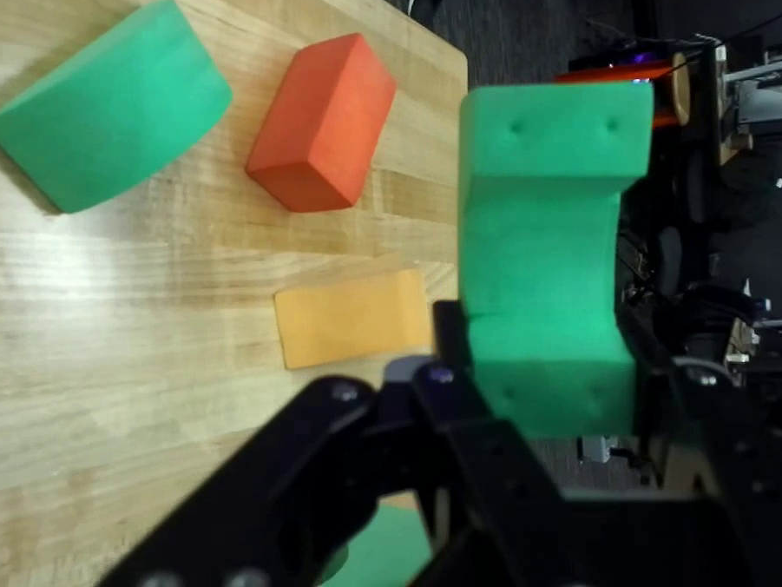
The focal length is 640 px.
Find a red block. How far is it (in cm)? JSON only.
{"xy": [323, 127], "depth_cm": 26.5}
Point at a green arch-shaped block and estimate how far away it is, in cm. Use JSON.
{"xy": [545, 240], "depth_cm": 15.2}
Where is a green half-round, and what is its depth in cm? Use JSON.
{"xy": [111, 109], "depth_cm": 19.1}
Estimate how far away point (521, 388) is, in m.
0.143
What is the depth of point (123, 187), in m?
0.201
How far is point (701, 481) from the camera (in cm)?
9.8
